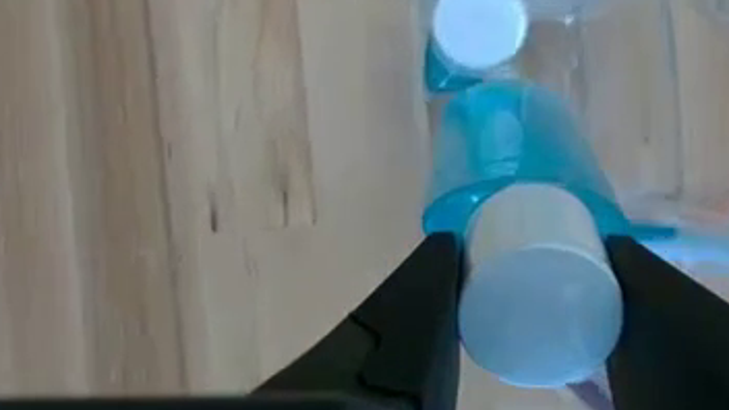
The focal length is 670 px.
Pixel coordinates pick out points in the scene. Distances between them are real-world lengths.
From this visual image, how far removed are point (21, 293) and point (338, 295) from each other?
0.113m

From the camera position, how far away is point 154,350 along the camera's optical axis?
26.4cm

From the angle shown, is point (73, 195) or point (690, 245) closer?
point (690, 245)

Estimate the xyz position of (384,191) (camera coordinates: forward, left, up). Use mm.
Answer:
(254, -8, 5)

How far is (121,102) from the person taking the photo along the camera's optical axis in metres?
0.259

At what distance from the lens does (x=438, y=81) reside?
16.7 cm

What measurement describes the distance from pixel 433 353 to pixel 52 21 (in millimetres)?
240

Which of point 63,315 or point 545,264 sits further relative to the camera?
point 63,315

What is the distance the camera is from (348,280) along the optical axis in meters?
0.257

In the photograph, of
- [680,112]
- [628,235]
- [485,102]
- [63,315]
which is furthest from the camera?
[63,315]

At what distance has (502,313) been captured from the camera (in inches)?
3.39

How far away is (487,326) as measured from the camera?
8.7cm

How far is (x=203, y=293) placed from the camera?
0.261 metres

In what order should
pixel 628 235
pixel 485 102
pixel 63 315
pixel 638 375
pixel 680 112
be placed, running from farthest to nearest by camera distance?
pixel 63 315
pixel 680 112
pixel 485 102
pixel 628 235
pixel 638 375

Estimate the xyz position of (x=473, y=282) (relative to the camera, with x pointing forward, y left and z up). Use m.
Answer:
(0.085, -0.014, -0.010)

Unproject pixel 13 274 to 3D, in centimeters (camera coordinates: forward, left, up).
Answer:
(26.6, 12.4, -2.4)

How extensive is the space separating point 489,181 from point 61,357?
0.696ft

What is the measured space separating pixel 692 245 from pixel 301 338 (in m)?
0.171

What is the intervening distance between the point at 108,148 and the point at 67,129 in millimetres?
16

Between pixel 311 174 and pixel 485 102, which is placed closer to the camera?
pixel 485 102

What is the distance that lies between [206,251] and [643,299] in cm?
20.3

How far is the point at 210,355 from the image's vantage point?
26.2cm

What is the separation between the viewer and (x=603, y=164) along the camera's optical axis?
24.7 centimetres
